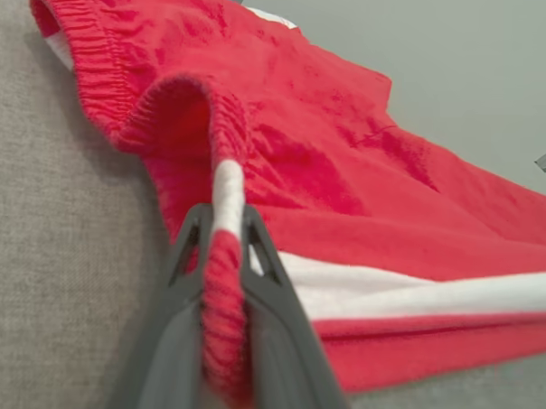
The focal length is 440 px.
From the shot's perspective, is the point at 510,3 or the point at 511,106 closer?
the point at 510,3

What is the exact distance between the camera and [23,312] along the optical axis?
116 millimetres

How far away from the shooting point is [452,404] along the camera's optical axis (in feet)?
0.644

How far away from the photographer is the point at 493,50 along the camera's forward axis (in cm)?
87.7

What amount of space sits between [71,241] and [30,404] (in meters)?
0.049

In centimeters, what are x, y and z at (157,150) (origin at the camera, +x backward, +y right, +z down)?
(-16.0, -4.2, -2.0)

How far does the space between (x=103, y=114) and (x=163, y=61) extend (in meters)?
0.034

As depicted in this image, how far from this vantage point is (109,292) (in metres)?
0.134

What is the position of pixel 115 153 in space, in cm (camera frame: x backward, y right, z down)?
(-16.8, -6.2, -2.0)

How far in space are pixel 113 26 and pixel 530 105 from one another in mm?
1094

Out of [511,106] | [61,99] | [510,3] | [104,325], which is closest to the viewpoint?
[104,325]

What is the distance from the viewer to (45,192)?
0.460 feet

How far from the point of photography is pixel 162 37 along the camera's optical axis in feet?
0.588

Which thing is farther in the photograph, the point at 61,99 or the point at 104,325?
the point at 61,99

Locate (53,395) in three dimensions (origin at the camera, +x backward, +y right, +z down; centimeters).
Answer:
(-10.9, -5.6, 4.9)

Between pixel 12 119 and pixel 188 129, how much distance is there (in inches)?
2.52

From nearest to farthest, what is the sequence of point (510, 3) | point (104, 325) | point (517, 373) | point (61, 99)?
1. point (104, 325)
2. point (61, 99)
3. point (517, 373)
4. point (510, 3)

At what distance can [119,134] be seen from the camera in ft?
0.512

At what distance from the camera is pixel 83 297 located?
0.128 m

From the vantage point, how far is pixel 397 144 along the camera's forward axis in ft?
0.926

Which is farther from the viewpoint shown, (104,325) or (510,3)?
(510,3)

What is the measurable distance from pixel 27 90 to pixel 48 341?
10.0 centimetres

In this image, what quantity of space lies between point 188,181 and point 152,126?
0.076ft
